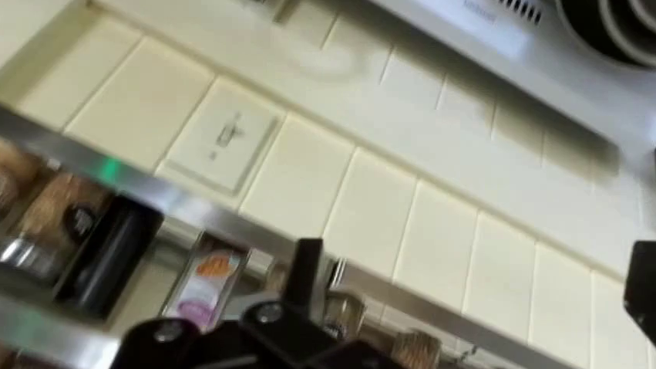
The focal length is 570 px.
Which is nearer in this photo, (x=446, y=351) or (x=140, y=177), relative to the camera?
(x=140, y=177)

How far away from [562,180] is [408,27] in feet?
0.960

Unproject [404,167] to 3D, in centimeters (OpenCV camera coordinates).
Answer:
(8.8, -1.9, 64.7)

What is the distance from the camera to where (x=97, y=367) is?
343 mm

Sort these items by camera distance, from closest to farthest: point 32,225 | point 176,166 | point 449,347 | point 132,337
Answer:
point 132,337 < point 32,225 < point 449,347 < point 176,166

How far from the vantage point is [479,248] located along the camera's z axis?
2.071ft

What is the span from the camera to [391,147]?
2.103 ft

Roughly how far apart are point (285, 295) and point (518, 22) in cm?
66.0

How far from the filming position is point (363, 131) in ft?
2.094

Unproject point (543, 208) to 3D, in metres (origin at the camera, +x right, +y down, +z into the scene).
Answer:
(0.264, 0.030, 0.676)

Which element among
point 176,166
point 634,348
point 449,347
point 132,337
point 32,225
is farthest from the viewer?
point 634,348

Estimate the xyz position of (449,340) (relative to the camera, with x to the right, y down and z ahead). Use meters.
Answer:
(0.102, 0.131, 0.468)

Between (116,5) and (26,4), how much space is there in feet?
0.268

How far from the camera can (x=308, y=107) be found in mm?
629

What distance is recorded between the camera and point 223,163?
0.567m

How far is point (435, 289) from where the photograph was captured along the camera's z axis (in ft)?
1.906

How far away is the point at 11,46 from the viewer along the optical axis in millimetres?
534

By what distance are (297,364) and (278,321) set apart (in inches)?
0.75

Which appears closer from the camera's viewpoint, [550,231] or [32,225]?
[32,225]

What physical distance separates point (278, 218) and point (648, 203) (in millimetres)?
535

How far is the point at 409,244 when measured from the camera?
60.0 centimetres

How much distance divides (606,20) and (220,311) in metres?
0.497

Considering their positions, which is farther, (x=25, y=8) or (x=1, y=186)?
(x=25, y=8)
